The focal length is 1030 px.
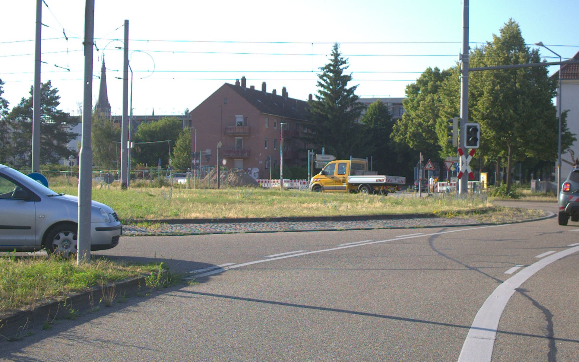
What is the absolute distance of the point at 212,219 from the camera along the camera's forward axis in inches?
917

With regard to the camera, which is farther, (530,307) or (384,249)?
(384,249)

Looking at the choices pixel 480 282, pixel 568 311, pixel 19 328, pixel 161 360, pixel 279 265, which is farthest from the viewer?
pixel 279 265

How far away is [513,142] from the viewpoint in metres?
76.1

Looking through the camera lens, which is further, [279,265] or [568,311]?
[279,265]

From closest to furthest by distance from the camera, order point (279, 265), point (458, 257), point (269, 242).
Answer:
1. point (279, 265)
2. point (458, 257)
3. point (269, 242)

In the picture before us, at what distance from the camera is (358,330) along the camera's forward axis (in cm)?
971

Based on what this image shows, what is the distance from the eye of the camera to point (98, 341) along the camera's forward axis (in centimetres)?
851

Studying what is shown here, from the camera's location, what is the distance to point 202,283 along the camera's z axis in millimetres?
12693

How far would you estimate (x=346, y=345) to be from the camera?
8.82 metres

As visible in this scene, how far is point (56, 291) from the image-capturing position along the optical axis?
10.2 meters

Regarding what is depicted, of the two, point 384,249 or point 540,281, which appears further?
point 384,249

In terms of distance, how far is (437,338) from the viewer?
9.47 metres

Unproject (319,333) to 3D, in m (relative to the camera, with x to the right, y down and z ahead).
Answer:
(0.29, 1.40, 9.35)

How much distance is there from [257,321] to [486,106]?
6182 cm

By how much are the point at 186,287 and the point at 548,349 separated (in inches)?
187

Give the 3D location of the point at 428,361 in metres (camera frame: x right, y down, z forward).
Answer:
(1.14, 1.48, 8.34)

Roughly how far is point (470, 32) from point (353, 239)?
2173 cm

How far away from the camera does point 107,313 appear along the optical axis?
400 inches

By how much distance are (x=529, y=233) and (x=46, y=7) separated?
86.3 ft

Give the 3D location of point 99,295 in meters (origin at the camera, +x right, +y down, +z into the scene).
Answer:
(-1.92, 1.20, 10.53)

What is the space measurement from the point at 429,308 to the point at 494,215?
19.7m

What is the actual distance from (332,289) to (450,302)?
4.98 ft
